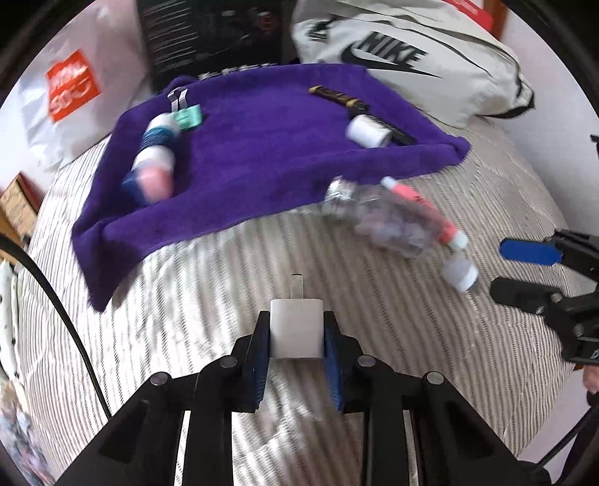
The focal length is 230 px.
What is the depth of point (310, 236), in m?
0.16
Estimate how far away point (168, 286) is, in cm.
14.2
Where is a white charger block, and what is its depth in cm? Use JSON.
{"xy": [296, 319], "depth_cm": 10.4}
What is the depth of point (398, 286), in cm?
14.6
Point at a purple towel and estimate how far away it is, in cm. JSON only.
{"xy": [269, 145], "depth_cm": 19.3}
